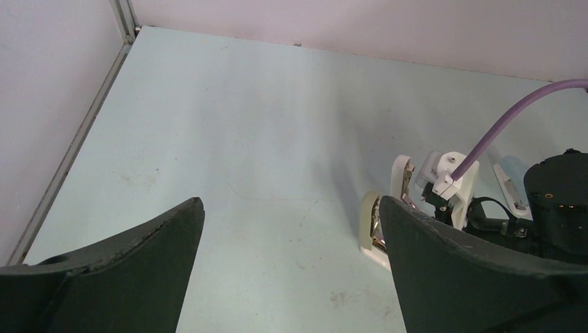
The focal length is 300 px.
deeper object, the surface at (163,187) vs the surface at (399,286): the surface at (163,187)
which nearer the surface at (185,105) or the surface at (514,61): the surface at (185,105)
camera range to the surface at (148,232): 3.8 inches
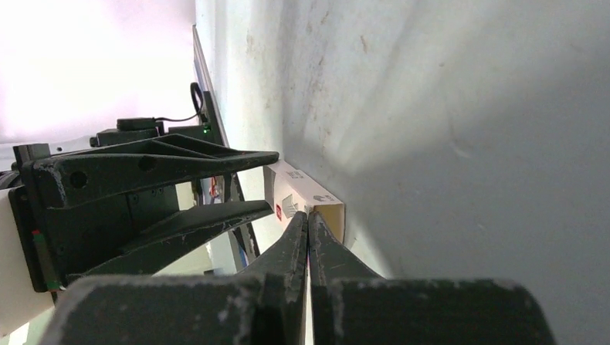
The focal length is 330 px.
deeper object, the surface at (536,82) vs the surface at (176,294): the surface at (536,82)
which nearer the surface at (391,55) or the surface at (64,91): the surface at (391,55)
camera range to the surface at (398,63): 4.1 inches
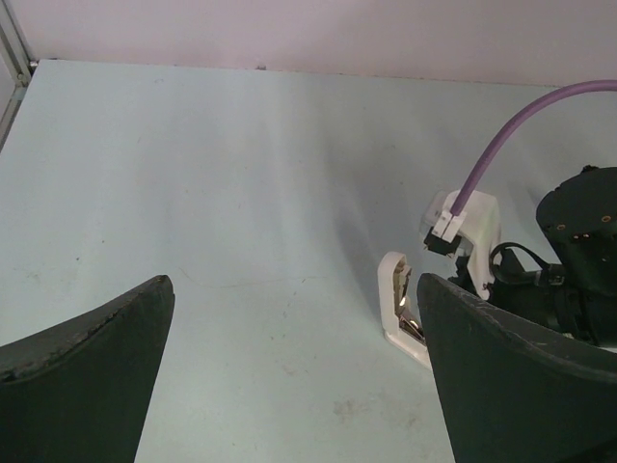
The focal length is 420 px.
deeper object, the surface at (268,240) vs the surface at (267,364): the surface at (268,240)
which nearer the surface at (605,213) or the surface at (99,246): the surface at (605,213)
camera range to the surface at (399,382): 16.6 inches
